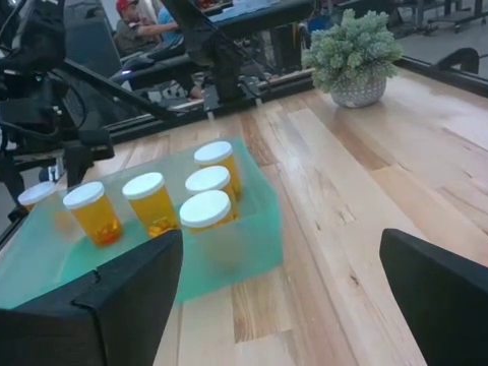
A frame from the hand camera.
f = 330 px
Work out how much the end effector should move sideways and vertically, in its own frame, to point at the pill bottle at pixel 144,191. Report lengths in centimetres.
11.9 to the left / 6.7 down
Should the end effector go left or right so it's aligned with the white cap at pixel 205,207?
left
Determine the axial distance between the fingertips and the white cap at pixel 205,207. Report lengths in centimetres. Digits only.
15.5
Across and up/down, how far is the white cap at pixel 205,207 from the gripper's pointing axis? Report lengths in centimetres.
4.9 to the left / 5.8 down
